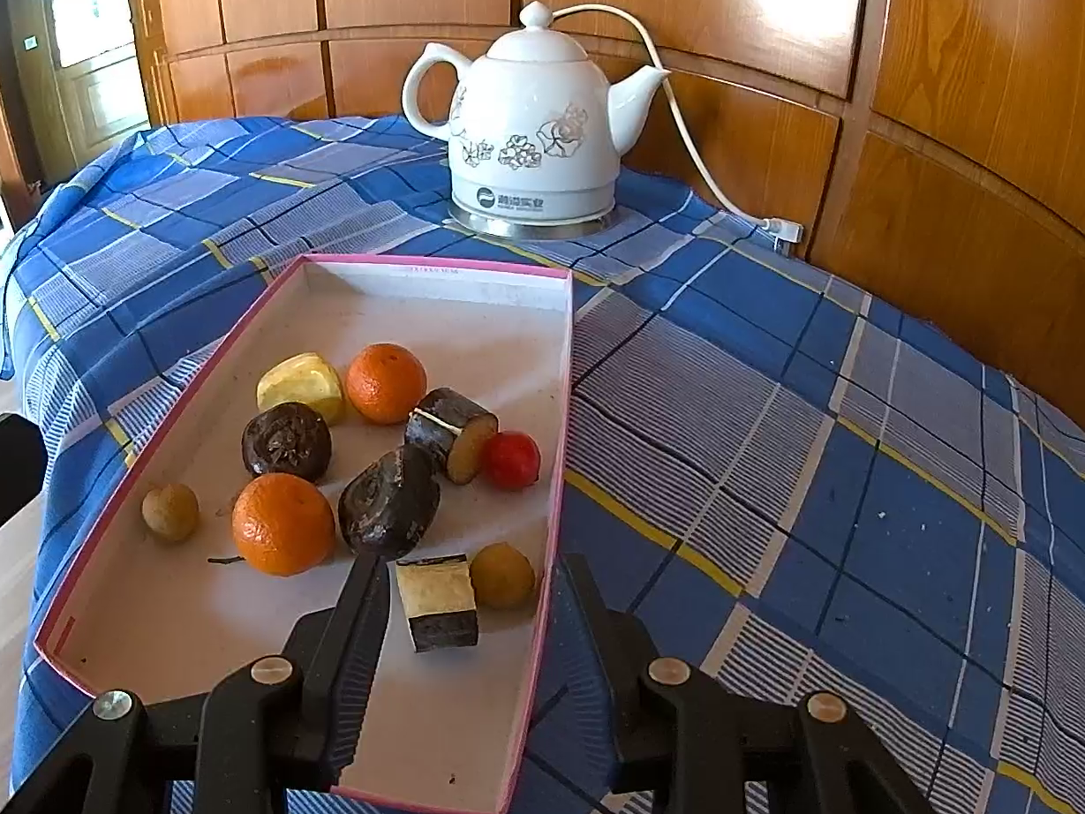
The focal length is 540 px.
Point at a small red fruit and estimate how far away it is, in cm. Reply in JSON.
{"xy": [512, 457], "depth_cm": 23.0}
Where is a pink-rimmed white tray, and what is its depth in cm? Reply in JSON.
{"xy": [154, 621], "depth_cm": 19.3}
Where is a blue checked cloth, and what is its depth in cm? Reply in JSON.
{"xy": [806, 489], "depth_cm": 24.6}
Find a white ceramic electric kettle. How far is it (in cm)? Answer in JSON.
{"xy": [536, 130], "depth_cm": 36.6}
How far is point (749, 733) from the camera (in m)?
0.065
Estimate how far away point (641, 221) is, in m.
0.465
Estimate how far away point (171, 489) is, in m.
0.213
